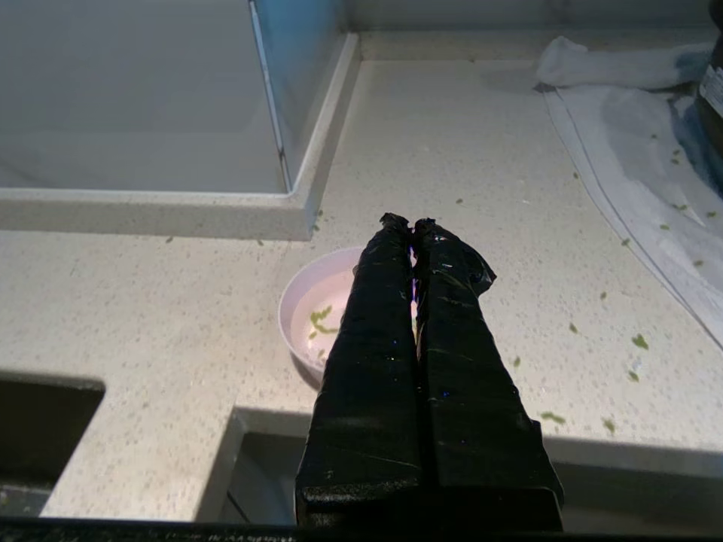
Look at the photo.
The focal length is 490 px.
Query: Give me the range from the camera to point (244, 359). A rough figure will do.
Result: 381 mm
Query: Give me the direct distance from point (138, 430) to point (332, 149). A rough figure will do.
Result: 360 mm
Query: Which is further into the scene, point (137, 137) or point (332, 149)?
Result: point (332, 149)
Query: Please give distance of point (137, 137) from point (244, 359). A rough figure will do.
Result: 217 mm
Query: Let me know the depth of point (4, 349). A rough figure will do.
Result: 408 mm
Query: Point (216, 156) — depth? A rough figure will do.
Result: 431 mm
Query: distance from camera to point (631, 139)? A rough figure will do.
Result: 553 mm
